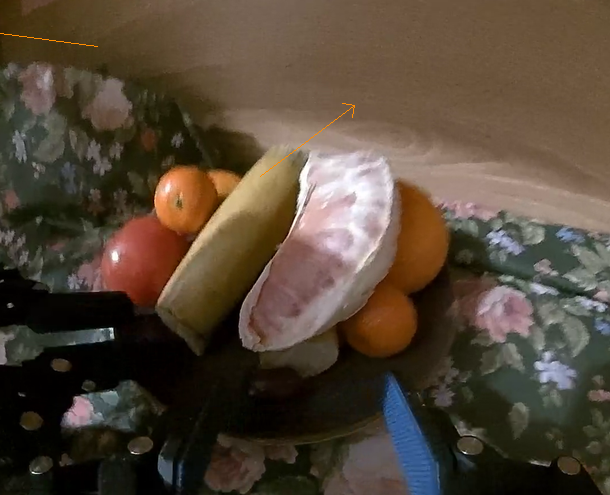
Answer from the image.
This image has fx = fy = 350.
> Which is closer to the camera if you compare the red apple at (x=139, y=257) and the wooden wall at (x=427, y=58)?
the red apple
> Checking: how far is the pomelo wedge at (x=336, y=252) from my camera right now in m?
0.14 m
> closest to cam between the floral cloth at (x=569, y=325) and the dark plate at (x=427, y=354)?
the dark plate
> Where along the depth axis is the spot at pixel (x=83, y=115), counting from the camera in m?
0.23 m
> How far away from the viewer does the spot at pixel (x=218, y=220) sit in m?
0.16 m
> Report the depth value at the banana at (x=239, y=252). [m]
0.16 m
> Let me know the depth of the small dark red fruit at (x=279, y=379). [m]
0.14 m
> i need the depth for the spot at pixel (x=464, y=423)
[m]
0.14 m
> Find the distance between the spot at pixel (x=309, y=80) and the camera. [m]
0.26 m
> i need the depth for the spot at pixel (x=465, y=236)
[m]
0.24 m
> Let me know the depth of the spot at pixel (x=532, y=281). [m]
0.21 m
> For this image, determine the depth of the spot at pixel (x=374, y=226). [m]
0.14 m
